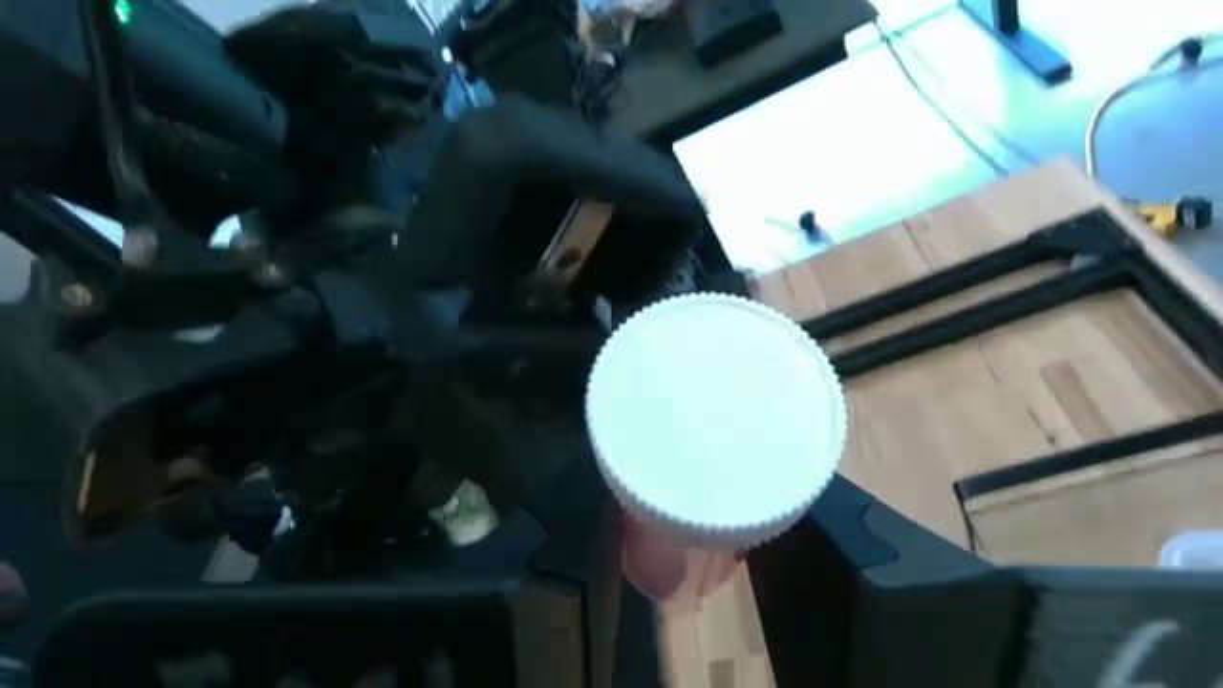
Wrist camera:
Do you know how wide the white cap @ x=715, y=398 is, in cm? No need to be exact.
3 cm or so.

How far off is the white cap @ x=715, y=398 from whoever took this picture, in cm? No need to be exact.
The camera is 7 cm from the white cap @ x=715, y=398.

